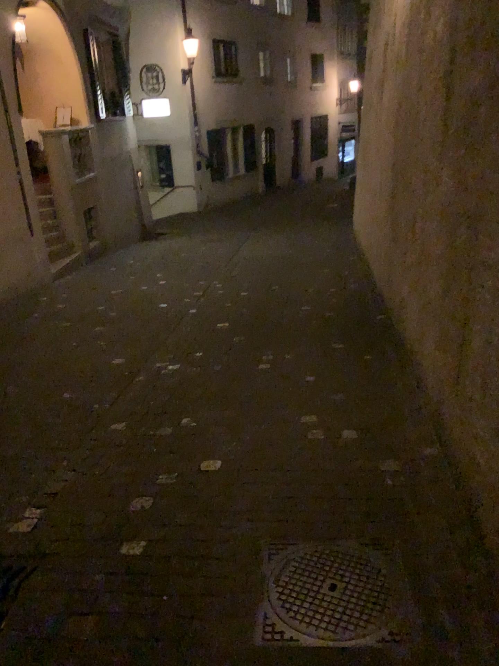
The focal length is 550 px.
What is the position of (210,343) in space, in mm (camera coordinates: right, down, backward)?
(-330, 154, -4777)

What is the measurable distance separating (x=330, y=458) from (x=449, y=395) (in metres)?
0.70

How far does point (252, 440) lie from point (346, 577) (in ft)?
3.78

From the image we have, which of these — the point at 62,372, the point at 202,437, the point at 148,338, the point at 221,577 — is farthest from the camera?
the point at 148,338

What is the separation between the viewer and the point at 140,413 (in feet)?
11.5

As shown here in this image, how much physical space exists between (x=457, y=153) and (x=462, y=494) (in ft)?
4.79

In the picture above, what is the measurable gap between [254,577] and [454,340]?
1.27 metres

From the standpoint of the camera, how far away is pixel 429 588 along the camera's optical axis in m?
1.87

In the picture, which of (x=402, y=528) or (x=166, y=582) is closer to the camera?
(x=166, y=582)

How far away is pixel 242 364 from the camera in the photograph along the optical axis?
167 inches

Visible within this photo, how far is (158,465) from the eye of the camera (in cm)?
282

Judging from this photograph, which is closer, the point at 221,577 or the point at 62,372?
the point at 221,577

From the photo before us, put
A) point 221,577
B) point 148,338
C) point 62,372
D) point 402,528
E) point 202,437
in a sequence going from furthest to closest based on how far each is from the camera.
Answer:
1. point 148,338
2. point 62,372
3. point 202,437
4. point 402,528
5. point 221,577

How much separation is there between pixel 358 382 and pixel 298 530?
5.31 ft

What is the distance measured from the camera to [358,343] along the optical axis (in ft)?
14.6

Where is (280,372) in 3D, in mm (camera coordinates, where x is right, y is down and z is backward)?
(236, 338, -4008)

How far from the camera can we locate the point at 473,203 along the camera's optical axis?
216 cm

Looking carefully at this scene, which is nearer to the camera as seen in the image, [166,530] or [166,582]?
[166,582]

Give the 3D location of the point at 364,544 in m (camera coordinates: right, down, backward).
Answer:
(0.45, 0.85, -2.13)

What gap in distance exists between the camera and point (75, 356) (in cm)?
460

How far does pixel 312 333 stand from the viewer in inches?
190

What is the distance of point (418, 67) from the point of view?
368 centimetres

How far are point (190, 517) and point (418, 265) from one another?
6.97 ft
